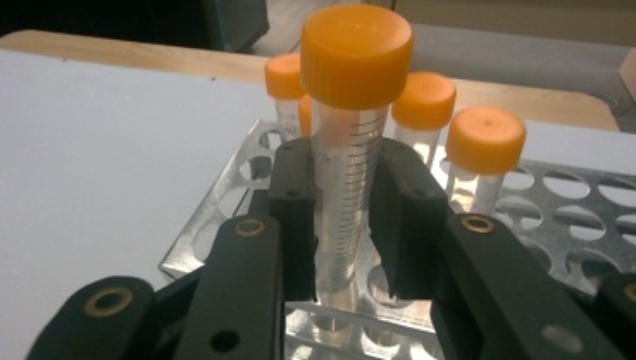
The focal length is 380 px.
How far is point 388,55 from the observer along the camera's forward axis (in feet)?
0.189

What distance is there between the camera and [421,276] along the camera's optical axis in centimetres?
8.5

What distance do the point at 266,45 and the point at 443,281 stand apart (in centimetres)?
212.3

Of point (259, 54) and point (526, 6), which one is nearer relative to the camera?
point (526, 6)

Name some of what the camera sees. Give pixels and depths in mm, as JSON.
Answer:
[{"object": "metal tube rack", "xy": [571, 200], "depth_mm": 163}]

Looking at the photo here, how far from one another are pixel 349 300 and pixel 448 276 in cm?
5.4

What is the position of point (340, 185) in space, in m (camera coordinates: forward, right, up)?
(0.087, 0.005, -0.001)

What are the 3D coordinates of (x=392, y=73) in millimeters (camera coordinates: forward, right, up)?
(60, 12, 17)

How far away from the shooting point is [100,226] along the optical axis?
249 mm

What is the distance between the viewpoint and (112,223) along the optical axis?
252 millimetres

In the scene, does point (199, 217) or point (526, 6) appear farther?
point (526, 6)

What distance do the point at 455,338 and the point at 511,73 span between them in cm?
199.1

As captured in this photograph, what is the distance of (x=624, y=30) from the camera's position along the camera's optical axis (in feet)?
3.801

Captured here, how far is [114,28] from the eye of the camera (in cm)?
129.1

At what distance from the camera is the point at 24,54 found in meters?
0.447

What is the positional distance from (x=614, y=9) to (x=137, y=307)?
5.003 ft

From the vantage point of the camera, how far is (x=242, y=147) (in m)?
0.194
